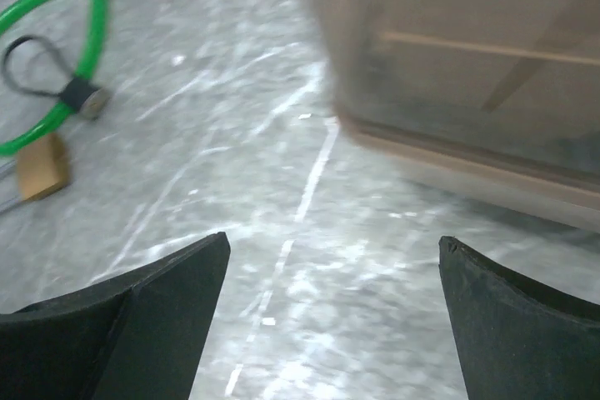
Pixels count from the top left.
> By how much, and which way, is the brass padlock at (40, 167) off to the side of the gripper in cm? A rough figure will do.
Left: 29 centimetres
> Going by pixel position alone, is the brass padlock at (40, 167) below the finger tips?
No
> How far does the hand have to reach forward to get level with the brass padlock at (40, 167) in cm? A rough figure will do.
16 centimetres
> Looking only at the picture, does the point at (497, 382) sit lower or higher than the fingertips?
Lower
